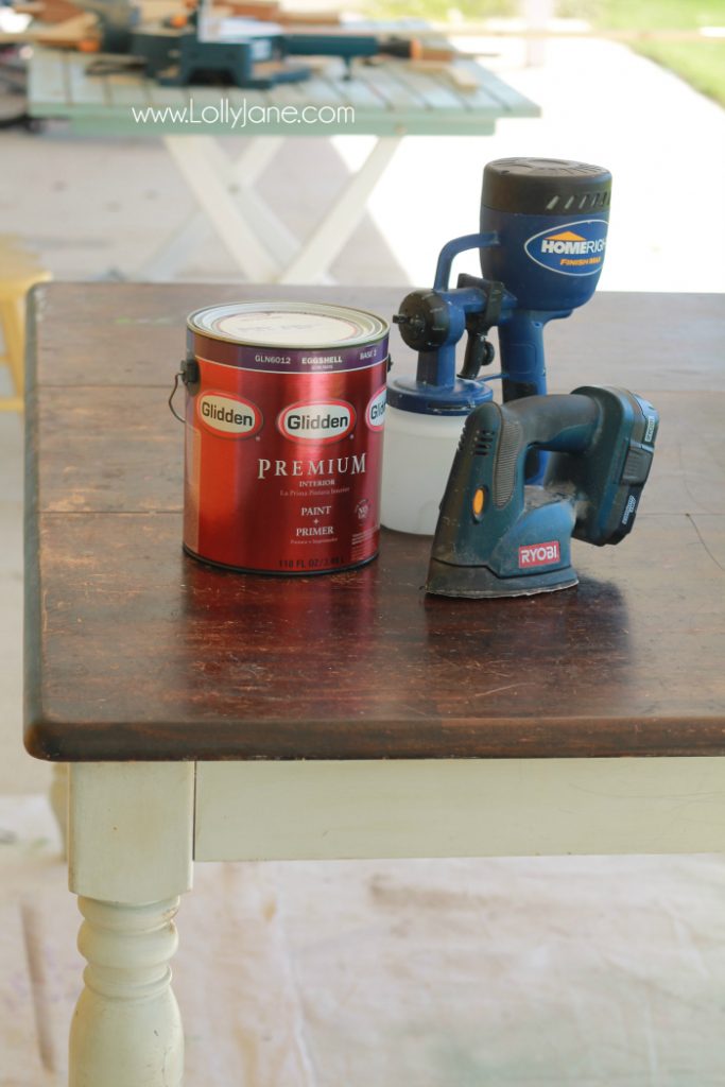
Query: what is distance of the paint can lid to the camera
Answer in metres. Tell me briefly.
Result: The camera is 1.81 metres from the paint can lid.
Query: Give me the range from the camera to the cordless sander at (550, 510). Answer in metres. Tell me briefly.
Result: Close to 1.80 metres.
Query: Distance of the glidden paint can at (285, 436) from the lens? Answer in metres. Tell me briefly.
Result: Depth: 1.74 metres.
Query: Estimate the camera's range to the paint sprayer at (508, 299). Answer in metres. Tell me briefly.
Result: Approximately 1.88 metres.
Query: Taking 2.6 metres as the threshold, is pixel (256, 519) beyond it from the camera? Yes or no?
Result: no
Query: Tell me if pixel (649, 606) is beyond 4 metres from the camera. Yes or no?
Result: no
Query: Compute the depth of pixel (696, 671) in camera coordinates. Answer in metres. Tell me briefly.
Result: Roughly 1.70 metres.
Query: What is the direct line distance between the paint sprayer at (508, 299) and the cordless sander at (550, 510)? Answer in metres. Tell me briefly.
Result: Straight line: 0.20 metres.
